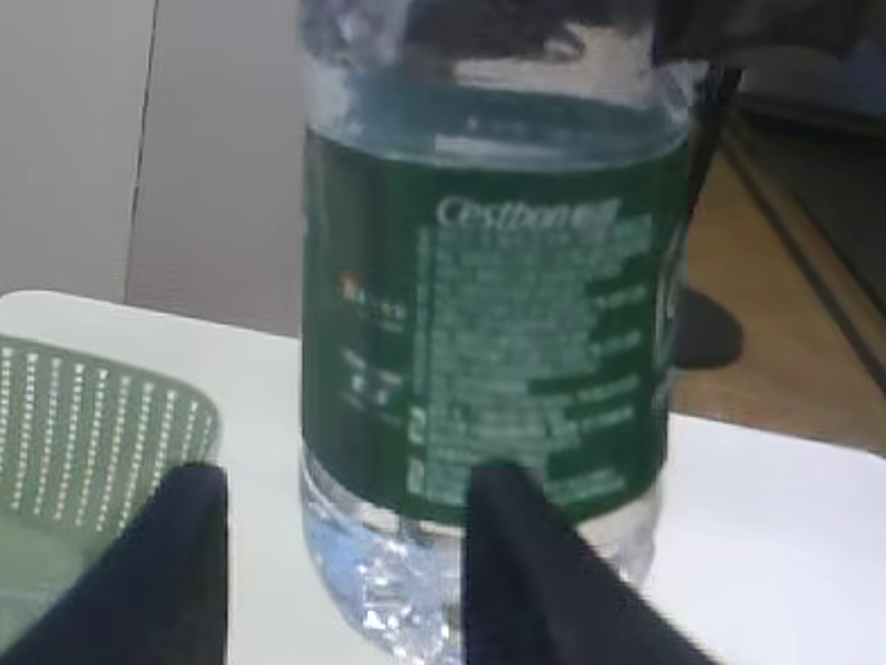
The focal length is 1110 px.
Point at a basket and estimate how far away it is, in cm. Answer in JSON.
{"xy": [52, 442], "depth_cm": 51.5}
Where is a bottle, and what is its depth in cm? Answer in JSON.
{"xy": [494, 197], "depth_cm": 16.4}
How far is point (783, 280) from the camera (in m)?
3.032
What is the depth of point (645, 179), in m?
0.171
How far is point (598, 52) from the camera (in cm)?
16.7
